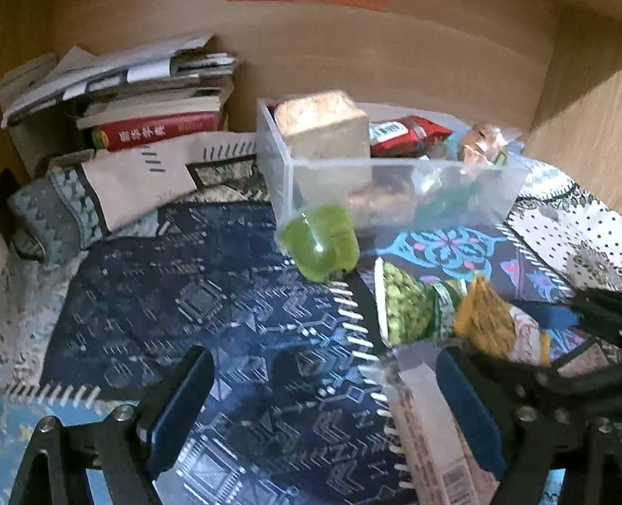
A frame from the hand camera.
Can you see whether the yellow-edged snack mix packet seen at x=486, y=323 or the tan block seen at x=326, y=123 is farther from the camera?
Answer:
The tan block
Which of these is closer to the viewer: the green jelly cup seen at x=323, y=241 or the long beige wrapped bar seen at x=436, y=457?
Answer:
The long beige wrapped bar
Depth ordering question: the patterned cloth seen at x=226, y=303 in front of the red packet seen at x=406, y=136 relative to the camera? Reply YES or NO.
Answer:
YES
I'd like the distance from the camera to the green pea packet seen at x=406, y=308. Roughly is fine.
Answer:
6 in
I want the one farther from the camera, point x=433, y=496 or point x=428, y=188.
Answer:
Point x=428, y=188
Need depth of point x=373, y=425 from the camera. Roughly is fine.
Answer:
5 in
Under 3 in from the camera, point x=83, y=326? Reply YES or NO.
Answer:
NO
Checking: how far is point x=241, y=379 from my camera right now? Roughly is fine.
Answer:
6 in
